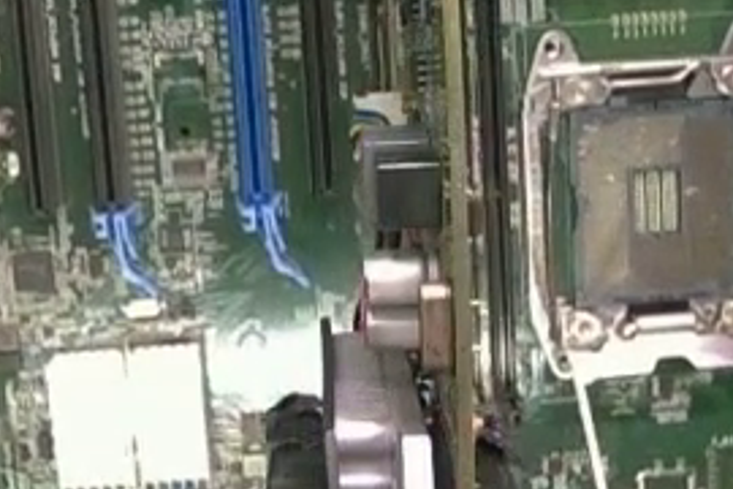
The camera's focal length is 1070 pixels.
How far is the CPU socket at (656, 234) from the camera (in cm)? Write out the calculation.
Actual span ≈ 8.5 cm
Opposite edges: (646, 60), (664, 356)
Apparent span = √((664 − 646)² + (356 − 60)²) = 297 px
Depth = focal length × actual span / apparent span = 1070 × 8.5 / 297 = 30.6 cm
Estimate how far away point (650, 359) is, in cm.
30.6
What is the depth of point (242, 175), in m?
0.30
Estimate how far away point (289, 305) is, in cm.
31.2
